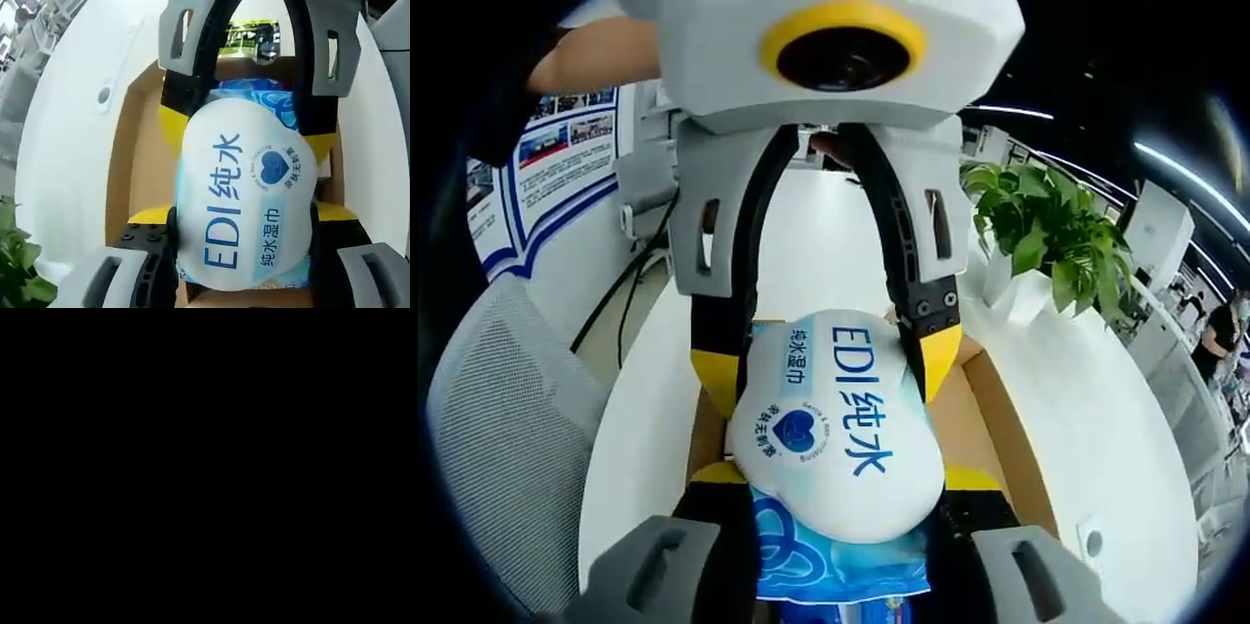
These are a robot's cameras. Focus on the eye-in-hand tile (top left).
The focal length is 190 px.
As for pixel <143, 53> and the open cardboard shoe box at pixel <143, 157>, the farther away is pixel <143, 53>.
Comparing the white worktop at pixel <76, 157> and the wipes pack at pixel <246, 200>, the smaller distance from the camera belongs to the wipes pack.
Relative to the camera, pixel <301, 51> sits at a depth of 74 millimeters.
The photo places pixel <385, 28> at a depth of 190 millimeters.
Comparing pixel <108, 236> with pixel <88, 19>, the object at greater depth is pixel <88, 19>.
